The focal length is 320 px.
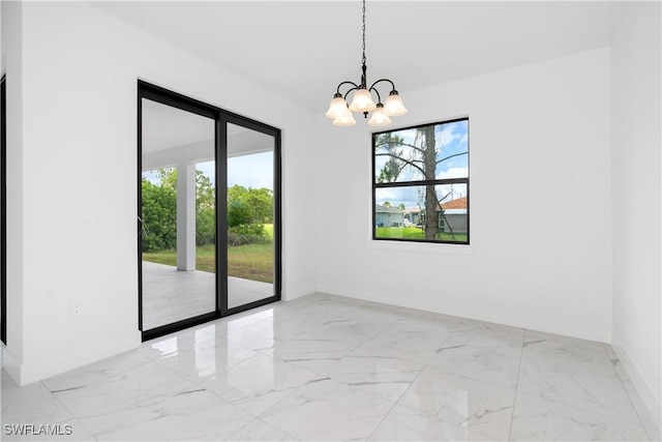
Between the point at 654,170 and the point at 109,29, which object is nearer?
the point at 654,170

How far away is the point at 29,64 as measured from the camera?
217cm

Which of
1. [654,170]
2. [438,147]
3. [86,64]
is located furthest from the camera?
[438,147]

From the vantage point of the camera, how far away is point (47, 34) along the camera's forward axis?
2244 millimetres

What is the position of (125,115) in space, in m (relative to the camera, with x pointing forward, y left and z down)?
(2.68, 1.70, -0.88)

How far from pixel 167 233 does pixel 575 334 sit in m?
4.04

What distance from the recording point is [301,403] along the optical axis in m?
1.93

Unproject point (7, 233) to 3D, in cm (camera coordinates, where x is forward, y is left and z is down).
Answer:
(238, 238, 9)

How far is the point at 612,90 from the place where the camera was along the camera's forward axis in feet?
9.26

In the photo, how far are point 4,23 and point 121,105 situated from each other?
85cm

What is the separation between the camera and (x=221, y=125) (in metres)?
3.58

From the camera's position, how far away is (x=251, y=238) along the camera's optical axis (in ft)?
13.1

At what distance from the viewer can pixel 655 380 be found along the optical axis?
188 centimetres

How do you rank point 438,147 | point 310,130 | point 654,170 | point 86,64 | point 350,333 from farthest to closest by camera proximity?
point 310,130, point 438,147, point 350,333, point 86,64, point 654,170

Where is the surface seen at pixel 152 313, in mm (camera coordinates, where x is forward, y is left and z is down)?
(3303, 1824, 941)

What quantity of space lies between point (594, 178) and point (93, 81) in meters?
4.31

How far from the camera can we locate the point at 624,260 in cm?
252

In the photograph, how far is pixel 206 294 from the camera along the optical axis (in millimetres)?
3762

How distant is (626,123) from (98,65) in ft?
13.3

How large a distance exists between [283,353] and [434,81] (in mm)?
3291

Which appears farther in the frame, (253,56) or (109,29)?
(253,56)

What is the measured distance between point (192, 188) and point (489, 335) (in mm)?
3343

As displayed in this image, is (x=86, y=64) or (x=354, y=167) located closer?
(x=86, y=64)
